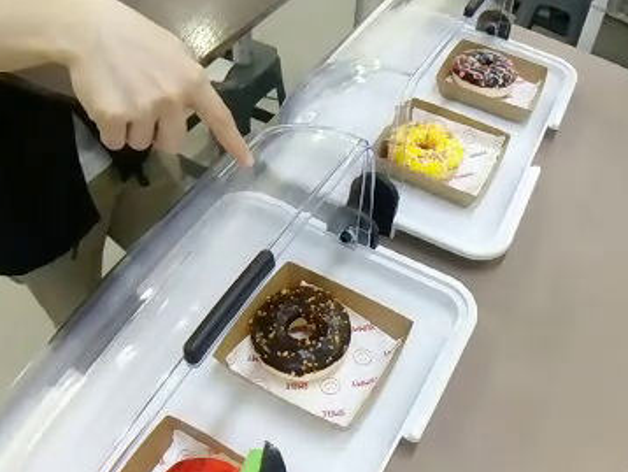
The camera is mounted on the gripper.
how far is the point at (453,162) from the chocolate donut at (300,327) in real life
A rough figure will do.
29 centimeters
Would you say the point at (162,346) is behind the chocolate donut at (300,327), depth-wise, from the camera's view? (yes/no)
no
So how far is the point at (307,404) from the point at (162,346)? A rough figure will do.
20 centimeters
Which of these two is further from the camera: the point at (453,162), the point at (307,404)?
the point at (453,162)
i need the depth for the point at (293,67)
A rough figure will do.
235 centimeters
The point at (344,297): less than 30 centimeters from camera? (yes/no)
no
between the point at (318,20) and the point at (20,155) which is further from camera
the point at (318,20)
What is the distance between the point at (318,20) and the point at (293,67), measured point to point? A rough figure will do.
36 centimeters
